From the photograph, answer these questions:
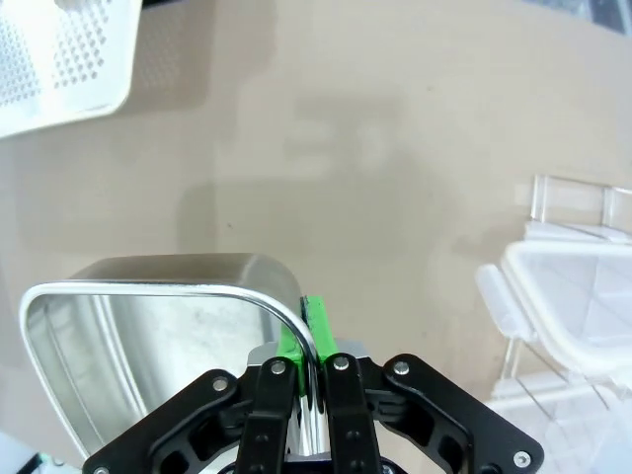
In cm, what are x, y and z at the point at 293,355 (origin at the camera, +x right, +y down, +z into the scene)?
(-0.8, 3.7, 11.6)

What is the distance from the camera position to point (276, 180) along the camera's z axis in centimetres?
28.6

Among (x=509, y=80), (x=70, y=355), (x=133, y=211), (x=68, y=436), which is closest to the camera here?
(x=70, y=355)

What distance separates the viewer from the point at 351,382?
0.098m

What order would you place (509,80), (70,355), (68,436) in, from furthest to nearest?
(68,436) → (509,80) → (70,355)

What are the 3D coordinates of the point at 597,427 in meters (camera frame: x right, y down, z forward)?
(0.372, 0.242, 0.322)

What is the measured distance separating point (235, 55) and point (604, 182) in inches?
13.93

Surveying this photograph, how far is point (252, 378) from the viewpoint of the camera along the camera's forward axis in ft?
0.346

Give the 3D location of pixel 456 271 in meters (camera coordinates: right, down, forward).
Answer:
(0.120, 0.023, 0.292)

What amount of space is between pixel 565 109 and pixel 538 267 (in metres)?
0.146

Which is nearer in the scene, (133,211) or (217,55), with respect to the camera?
(217,55)

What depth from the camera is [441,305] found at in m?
0.301

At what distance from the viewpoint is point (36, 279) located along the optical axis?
0.331 metres

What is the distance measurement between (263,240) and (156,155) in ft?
0.399

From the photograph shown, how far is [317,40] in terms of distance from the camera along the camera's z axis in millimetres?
256

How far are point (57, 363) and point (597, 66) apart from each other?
48.1 centimetres

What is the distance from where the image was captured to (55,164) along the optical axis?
0.297 metres

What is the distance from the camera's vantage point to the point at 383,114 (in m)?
0.267

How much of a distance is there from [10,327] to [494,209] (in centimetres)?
59.3

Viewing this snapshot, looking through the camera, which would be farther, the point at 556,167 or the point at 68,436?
the point at 68,436

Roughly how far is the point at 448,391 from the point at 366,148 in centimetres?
21.7

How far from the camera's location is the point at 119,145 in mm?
288

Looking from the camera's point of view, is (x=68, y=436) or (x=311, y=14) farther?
(x=68, y=436)
